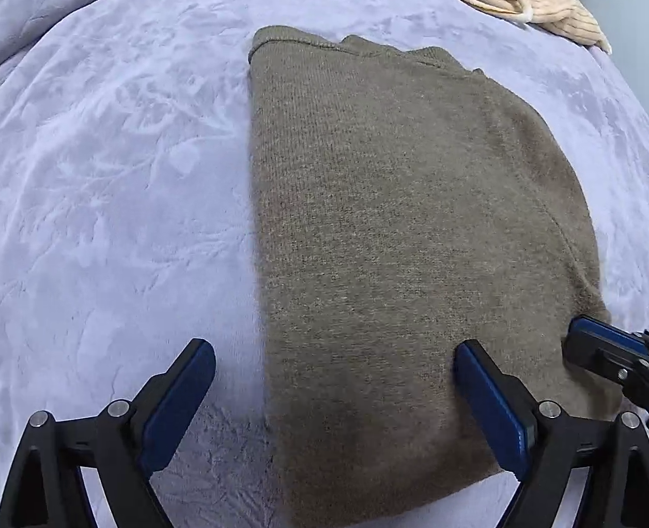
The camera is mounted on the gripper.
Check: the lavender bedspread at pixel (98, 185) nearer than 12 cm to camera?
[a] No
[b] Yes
a
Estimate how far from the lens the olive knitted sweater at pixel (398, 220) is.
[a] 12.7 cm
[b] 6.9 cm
a
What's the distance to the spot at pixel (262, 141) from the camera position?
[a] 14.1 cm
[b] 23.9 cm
a
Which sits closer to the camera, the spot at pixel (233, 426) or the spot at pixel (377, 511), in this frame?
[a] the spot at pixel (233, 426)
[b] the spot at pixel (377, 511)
b
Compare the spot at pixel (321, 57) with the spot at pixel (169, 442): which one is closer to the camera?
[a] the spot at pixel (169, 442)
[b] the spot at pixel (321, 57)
a
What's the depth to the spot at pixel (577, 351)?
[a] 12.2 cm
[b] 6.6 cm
a
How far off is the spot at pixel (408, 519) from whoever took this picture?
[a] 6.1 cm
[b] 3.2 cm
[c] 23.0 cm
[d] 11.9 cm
d
